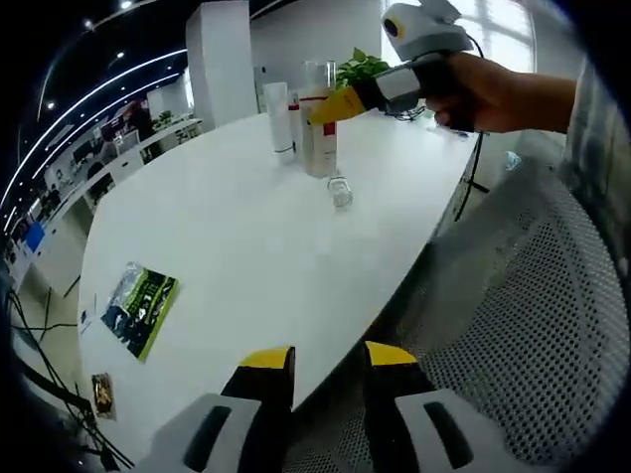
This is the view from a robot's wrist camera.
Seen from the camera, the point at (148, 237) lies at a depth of 29.9 cm.
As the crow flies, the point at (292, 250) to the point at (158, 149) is 471.0 cm.
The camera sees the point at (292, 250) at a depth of 24.7 cm.
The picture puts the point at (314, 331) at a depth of 17.4 cm.
